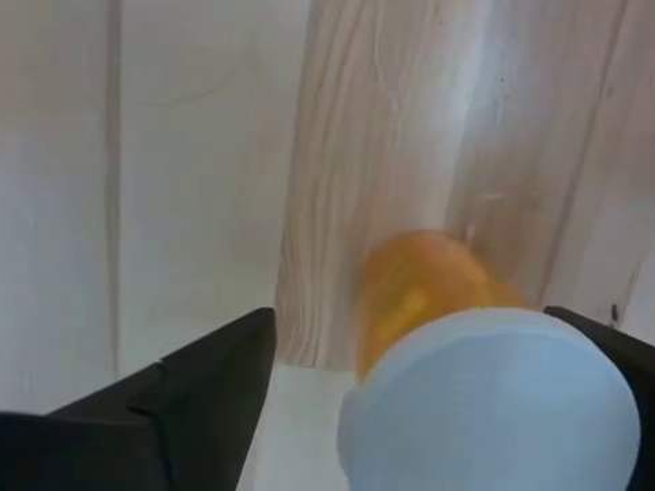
What's the distance to the point at column 639, row 299 from the camera position? 0.124 meters
between the point at column 217, row 62 and the point at column 651, row 456 which is further from camera the point at column 217, row 62
In this picture, how far from the camera is the point at column 414, row 353? 0.060 meters
In this picture, how far from the camera is the point at column 64, row 232? 0.125 meters
If I'm looking through this camera, how far away is the point at column 217, row 203? 0.121 meters
